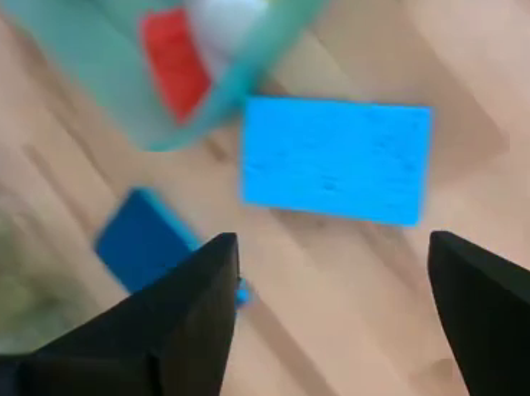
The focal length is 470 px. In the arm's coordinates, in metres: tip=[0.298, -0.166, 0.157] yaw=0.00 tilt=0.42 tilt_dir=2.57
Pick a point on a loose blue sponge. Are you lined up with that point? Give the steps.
Loose blue sponge: pixel (336, 158)
Spot straight below the gripper: (420, 177)
Gap right in the picture: about -0.045 m
Gap up in the picture: about 0.008 m
Picture right, in the arm's axes = (cos(yaw), sin(yaw)) = (cos(0.00), sin(0.00)) = (1.000, 0.000)
Picture up, in the arm's axes = (-sin(yaw), cos(yaw)) = (0.000, 1.000)
Move = gap right * picture right + gap up * picture up = -0.045 * (1.000, 0.000) + 0.008 * (0.000, 1.000) = (-0.045, 0.008) m
Target = tip + move = (0.298, -0.166) + (-0.045, 0.008) = (0.253, -0.158) m
Distance to move = sqrt((-0.045)^2 + 0.008^2) = 0.046 m
Lined up (within 0.02 m)? 0.046 >= 0.02, so no
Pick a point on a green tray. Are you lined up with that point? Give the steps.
Green tray: pixel (151, 59)
Spot straight below the gripper: (420, 177)
Gap right in the picture: about -0.146 m
Gap up in the picture: about 0.062 m
Picture right, in the arm's axes = (cos(yaw), sin(yaw)) = (cos(0.00), sin(0.00)) = (1.000, 0.000)
Picture up, in the arm's axes = (-sin(yaw), cos(yaw)) = (0.000, 1.000)
Move = gap right * picture right + gap up * picture up = -0.146 * (1.000, 0.000) + 0.062 * (0.000, 1.000) = (-0.146, 0.062) m
Target = tip + move = (0.298, -0.166) + (-0.146, 0.062) = (0.152, -0.104) m
Distance to move = sqrt((-0.146)^2 + 0.062^2) = 0.159 m
Lined up (within 0.02 m)? 0.159 >= 0.02, so no
